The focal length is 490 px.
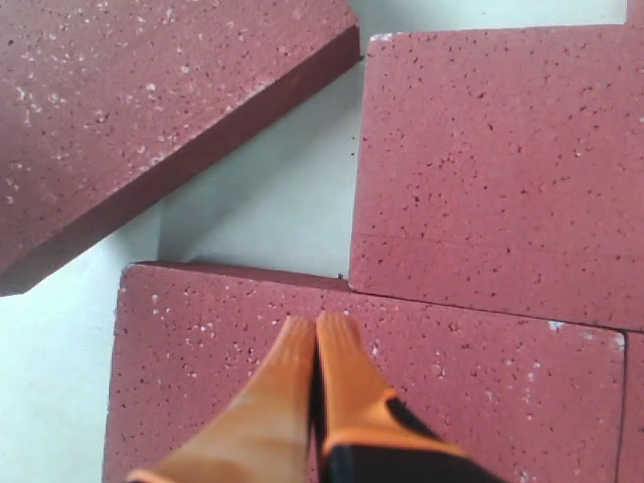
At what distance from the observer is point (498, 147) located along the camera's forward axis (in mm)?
208

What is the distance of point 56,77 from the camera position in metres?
0.239

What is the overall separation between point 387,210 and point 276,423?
15.6 cm

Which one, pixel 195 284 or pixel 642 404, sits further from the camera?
pixel 195 284

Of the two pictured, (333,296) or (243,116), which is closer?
(333,296)

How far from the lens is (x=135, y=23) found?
0.237 m

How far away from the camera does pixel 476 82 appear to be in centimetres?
21.2

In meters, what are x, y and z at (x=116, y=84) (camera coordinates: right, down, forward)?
(-0.097, -0.065, 0.238)

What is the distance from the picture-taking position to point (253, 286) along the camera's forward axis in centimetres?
24.2

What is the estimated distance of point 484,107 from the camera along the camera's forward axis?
0.211 meters

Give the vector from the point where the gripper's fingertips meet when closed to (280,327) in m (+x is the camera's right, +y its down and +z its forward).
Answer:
(-0.019, 0.019, 0.115)

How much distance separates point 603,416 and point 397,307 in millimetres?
87

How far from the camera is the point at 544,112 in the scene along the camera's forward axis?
0.668ft

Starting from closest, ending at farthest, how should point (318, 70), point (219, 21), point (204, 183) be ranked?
point (219, 21)
point (318, 70)
point (204, 183)

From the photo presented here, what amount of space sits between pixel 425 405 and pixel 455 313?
0.042 meters

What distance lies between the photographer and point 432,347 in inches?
8.37

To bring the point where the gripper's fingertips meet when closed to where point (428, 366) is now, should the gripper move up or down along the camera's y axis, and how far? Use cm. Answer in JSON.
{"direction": "down", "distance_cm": 3.1}

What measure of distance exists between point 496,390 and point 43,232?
0.217 meters

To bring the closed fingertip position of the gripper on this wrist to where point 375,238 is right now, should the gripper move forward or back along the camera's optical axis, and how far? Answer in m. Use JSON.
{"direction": "forward", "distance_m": 0.102}

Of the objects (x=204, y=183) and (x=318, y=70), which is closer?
(x=318, y=70)

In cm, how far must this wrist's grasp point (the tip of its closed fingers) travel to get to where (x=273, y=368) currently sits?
3.2

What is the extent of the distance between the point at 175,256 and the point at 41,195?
9.2 cm

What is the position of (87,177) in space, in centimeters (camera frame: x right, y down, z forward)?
(-11.2, -2.0, 23.9)

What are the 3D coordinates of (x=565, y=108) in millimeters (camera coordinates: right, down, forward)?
(98, -45, 201)

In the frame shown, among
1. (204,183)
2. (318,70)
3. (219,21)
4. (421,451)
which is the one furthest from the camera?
(204,183)

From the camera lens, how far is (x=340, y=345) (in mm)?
98

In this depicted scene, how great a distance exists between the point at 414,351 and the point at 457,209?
64mm
